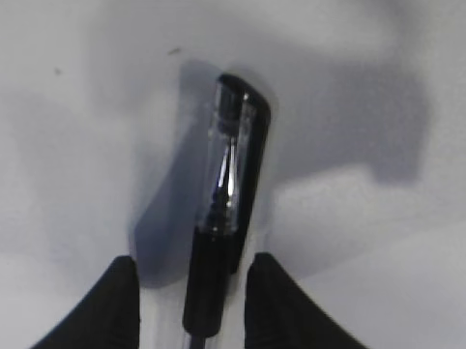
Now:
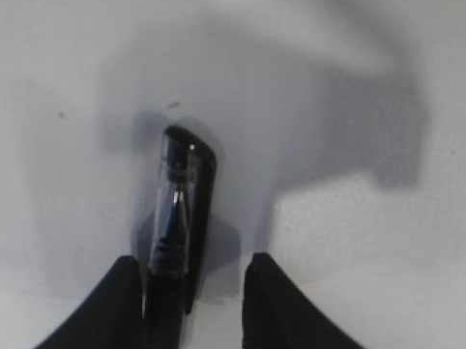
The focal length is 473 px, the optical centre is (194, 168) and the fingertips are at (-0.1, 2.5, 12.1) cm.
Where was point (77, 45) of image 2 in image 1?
out of view
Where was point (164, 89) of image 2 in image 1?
[164, 35]
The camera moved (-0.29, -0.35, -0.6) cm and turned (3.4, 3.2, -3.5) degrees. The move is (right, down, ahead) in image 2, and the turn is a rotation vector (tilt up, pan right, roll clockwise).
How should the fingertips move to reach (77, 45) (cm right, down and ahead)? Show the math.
Match in image 1: out of view, so can't triangulate
Depth: about 10.6 cm
Right of the camera = (x - centre x) * depth / focal length = (77 - 194) * 10.6 / 473 = -2.6 cm
Down from the camera = (y - centre y) * depth / focal length = (45 - 168) * 10.6 / 473 = -2.8 cm
Offset = (right, down, depth) - fingertips = (-2.6, -2.8, 10.6) - (-0.1, 2.5, 12.1) = (-2.5, -5.3, -1.5) cm
Between the fingers? no
